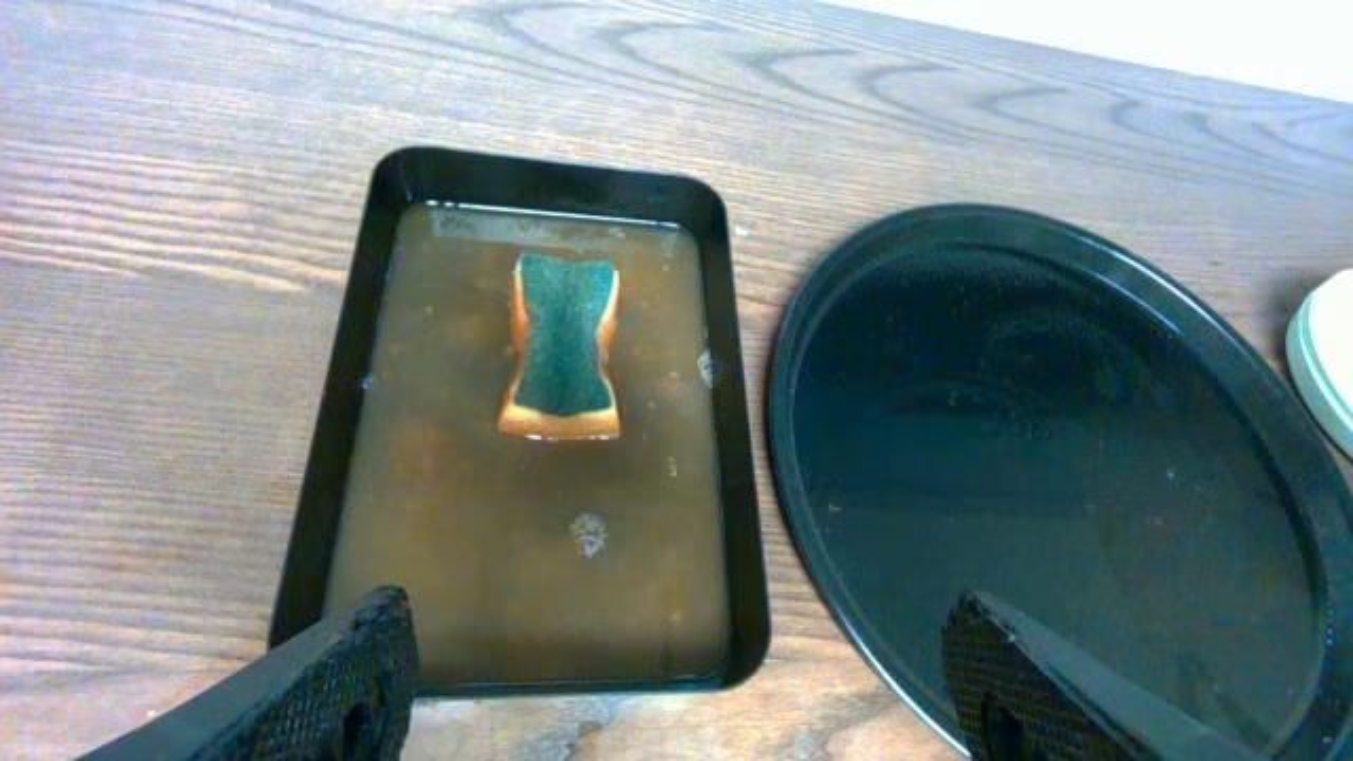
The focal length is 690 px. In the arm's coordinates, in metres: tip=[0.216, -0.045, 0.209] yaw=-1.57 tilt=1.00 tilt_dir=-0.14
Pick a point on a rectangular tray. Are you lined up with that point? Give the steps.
Rectangular tray: pixel (677, 677)
Going straight down, the gripper lands at: (562, 728)
Offset right in the image ≈ 0.048 m
Offset up in the image ≈ 0.022 m
Image right, in the arm's axes = (cos(yaw), sin(yaw)) = (cos(-1.57), sin(-1.57)) = (0.001, -1.000)
Image up, in the arm's axes = (-sin(yaw), cos(yaw)) = (1.000, 0.001)
Move = offset right * image right + offset up * image up = 0.048 * (0.001, -1.000) + 0.022 * (1.000, 0.001) = (0.022, -0.048) m
Target = tip + move = (0.216, -0.045) + (0.022, -0.048) = (0.238, -0.093) m
Length of the move = sqrt(0.022^2 + (-0.048)^2) = 0.053 m
Lined up (within 0.02 m)? 0.053 >= 0.02, so no
